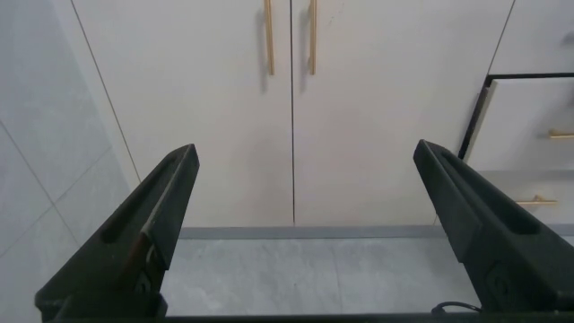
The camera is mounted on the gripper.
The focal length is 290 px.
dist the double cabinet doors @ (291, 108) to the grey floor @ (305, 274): 51.2 cm
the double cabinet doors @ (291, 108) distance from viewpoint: 63.5 cm
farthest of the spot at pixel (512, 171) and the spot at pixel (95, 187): the spot at pixel (512, 171)
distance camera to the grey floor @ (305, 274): 87.3 cm
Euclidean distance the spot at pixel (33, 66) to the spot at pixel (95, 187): 25.7 cm
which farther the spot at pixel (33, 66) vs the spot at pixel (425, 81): the spot at pixel (425, 81)
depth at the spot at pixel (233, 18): 52.6 cm
